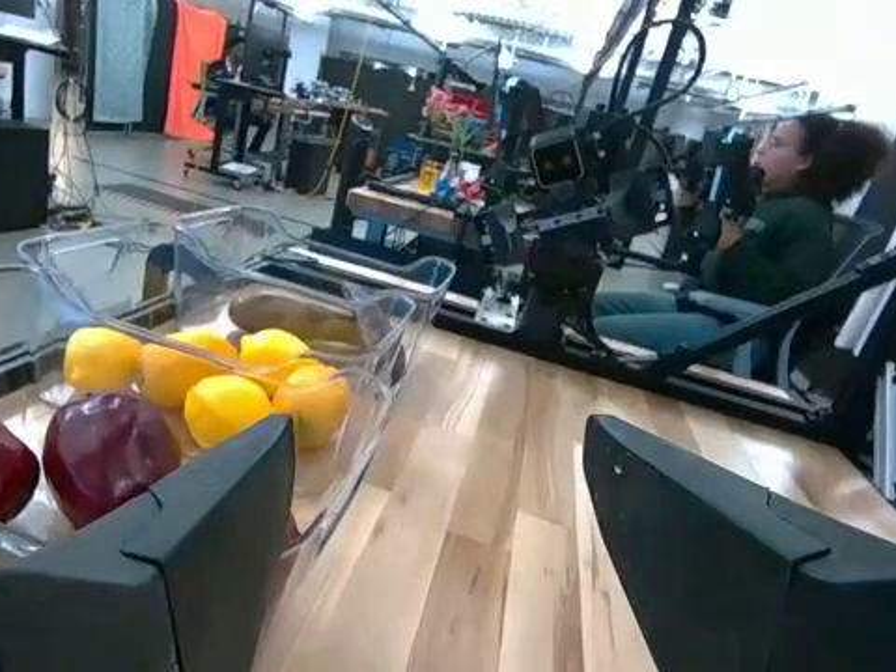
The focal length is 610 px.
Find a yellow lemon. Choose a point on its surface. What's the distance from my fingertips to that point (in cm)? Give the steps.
Where the fingertips would meet: at (448, 447), depth ≈ 11.0 cm
Yellow lemon: at (228, 404), depth ≈ 39.4 cm
Forward = object depth − fingertip depth = 39.4 − 11.0 = 28.4 cm
Right of the fingertips ≈ -11.7 cm
Down from the fingertips ≈ 2.2 cm
Straight-line distance = √(forward² + right² + down²) = √(28.4² + (-11.7)² + 2.2²) = 30.8 cm
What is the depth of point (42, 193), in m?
3.529
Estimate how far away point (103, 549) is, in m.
0.061
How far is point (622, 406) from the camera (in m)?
0.668
